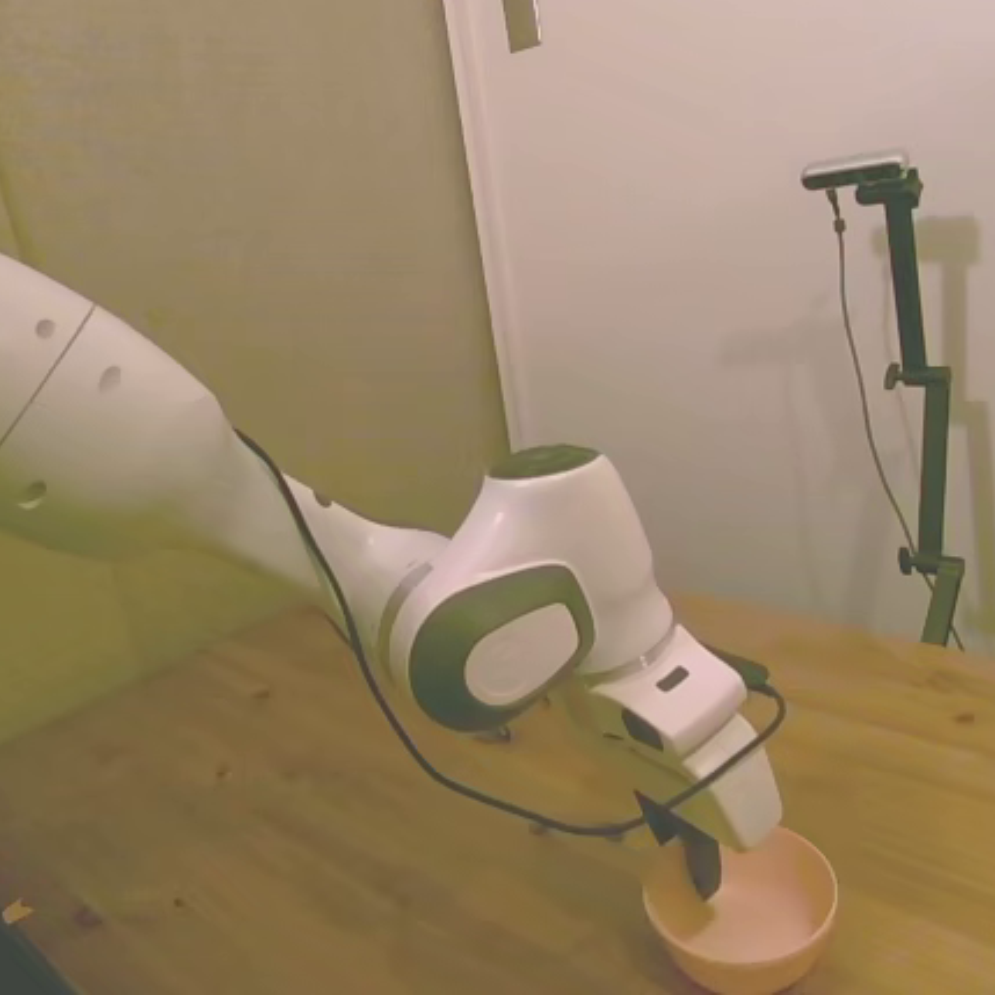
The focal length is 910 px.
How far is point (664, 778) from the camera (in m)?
0.576
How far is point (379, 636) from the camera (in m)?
0.517
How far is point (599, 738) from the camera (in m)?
0.634
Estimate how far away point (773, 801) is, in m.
0.538
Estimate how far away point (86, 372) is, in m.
0.377
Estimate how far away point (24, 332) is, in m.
0.369
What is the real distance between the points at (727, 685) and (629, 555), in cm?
9.5
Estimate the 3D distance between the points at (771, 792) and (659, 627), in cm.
11.5
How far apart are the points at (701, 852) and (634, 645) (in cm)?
17.8
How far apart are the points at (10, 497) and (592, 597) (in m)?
0.297
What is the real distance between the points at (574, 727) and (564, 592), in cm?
20.3
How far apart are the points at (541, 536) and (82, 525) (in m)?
0.230
